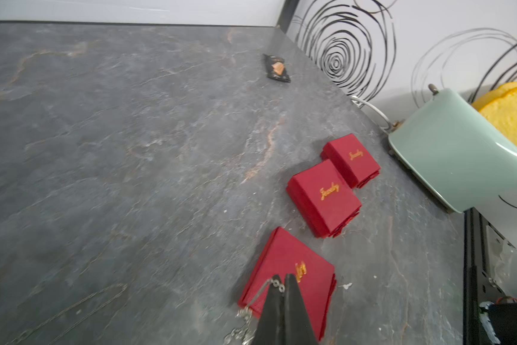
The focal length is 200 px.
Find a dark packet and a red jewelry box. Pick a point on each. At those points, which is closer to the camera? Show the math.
Dark packet: pixel (273, 62), depth ~ 45.4 cm
Red jewelry box: pixel (345, 151), depth ~ 35.6 cm
Compare the depths: 35.6 < 45.4
Closer to the camera: red jewelry box
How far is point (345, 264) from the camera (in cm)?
28.0
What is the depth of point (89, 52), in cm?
27.9
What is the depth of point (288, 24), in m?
0.65
